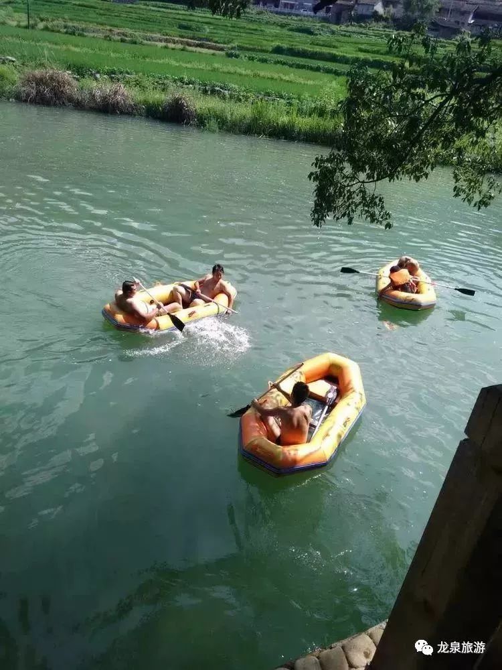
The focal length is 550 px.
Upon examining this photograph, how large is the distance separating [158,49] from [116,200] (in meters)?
26.9

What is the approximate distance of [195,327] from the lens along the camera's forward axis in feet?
27.8

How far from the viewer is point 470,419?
1.90 metres

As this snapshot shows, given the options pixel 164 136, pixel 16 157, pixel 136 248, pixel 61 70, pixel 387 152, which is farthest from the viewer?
pixel 61 70

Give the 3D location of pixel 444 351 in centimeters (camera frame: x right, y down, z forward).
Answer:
(313, 26, 880)

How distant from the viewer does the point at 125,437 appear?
596cm

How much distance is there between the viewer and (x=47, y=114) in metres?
22.9

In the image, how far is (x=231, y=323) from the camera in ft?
28.7

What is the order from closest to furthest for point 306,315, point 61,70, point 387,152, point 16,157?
point 387,152, point 306,315, point 16,157, point 61,70

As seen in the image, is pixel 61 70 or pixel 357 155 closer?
pixel 357 155

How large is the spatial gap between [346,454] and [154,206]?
372 inches

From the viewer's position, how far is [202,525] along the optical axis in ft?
16.2

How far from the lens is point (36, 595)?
13.5 ft

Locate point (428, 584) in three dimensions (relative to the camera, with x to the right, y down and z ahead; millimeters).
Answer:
(671, 941, 2059)

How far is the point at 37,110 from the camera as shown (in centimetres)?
2348

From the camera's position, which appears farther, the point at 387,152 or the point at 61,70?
the point at 61,70

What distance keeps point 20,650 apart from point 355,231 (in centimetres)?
1248

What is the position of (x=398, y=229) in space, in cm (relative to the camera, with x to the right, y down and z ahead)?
(407, -291, 1502)

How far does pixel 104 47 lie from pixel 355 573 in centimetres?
3635

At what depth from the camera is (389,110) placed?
5.12 meters

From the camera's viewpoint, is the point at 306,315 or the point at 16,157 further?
the point at 16,157

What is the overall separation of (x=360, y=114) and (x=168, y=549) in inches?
171

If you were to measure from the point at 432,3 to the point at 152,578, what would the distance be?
4416cm
